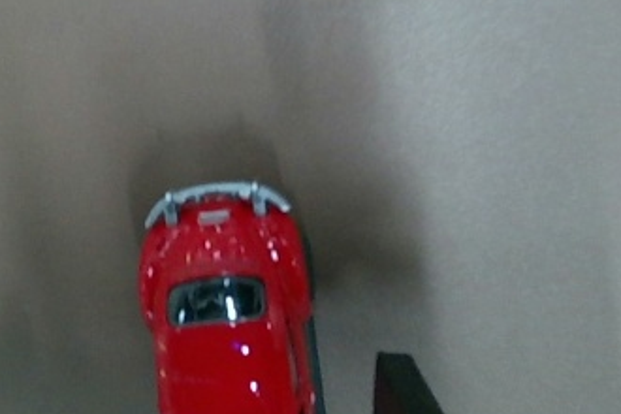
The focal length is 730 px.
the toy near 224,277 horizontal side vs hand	Right
